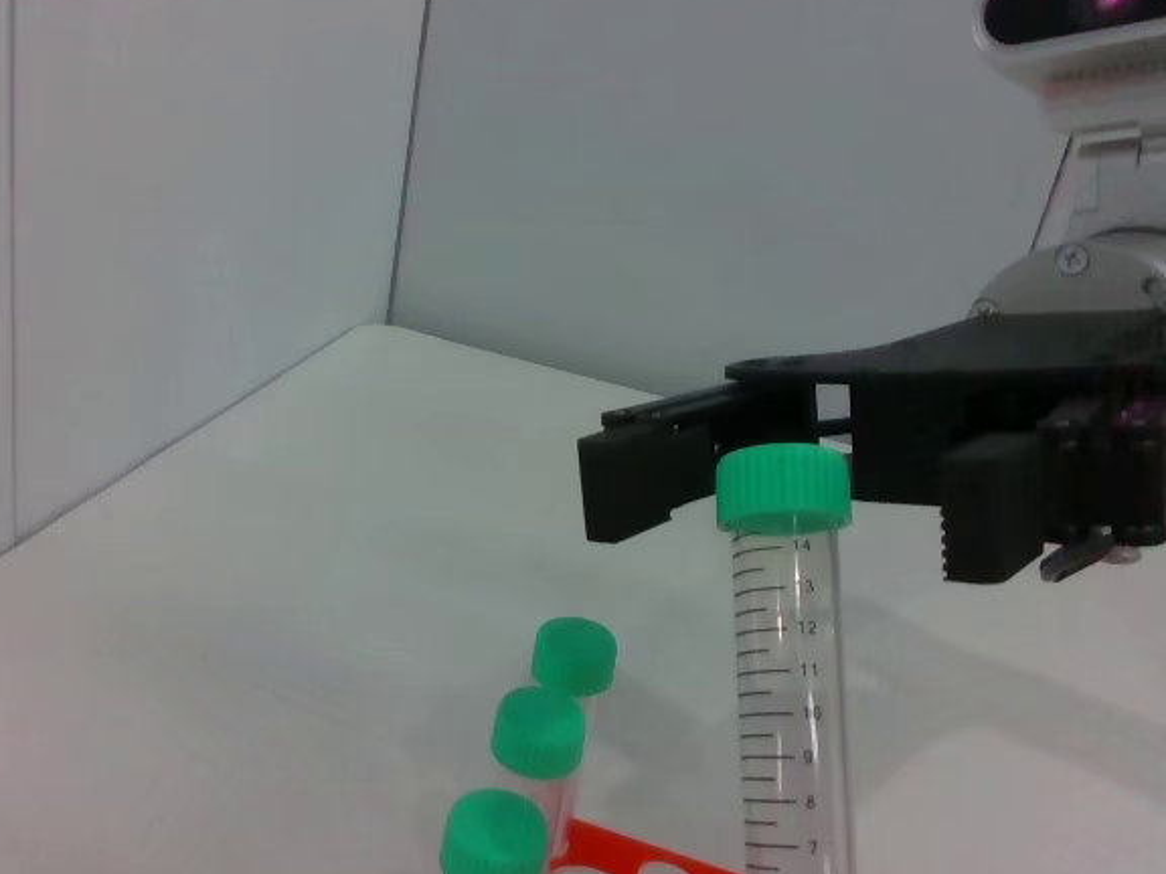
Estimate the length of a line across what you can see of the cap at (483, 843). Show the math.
True size ≈ 2.0 cm
Opposite edges: (444, 836), (545, 856)
Apparent size = √((545 - 444)² + (856 - 836)²) = 103 px
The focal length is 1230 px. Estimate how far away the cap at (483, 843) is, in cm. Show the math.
Distance from the camera = focal length · true size / apparent size = 1230 · 2.0 / 103 = 23.9 cm
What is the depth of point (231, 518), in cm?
56.7
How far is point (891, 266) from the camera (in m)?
0.752
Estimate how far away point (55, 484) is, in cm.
53.5
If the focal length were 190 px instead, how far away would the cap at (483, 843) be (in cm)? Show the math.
Distance from the camera = focal length · true size / apparent size = 190 · 2.0 / 103 = 3.7 cm
